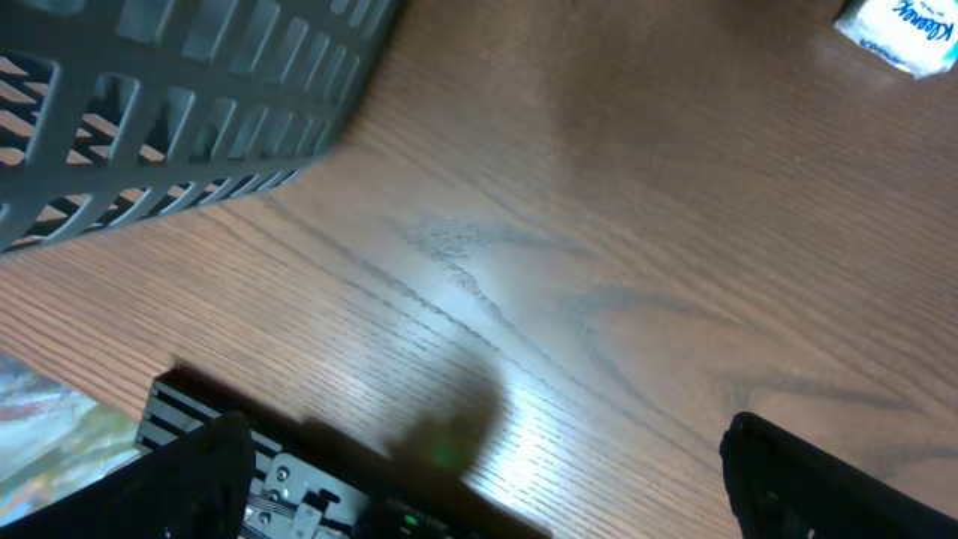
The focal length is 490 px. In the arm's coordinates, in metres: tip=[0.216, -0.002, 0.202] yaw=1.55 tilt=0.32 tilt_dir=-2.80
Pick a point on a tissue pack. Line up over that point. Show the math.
Tissue pack: at (898, 32)
Going straight down, the gripper lands at: (522, 272)
Offset right in the image ≈ 0.179 m
Offset up in the image ≈ 0.130 m
Image right, in the arm's axes = (cos(yaw), sin(yaw)) = (cos(1.55), sin(1.55)) = (0.021, 1.000)
Image up, in the arm's axes = (-sin(yaw), cos(yaw)) = (-1.000, 0.021)
Move = offset right × image right + offset up × image up = 0.179 × (0.021, 1.000) + 0.130 × (-1.000, 0.021) = (-0.126, 0.182) m
Target = tip + move = (0.216, -0.002) + (-0.126, 0.182) = (0.090, 0.180) m
Distance to move = √((-0.126)² + 0.182²) = 0.221 m
Already lined up (within 0.02 m)? 0.221 ≥ 0.02, so no
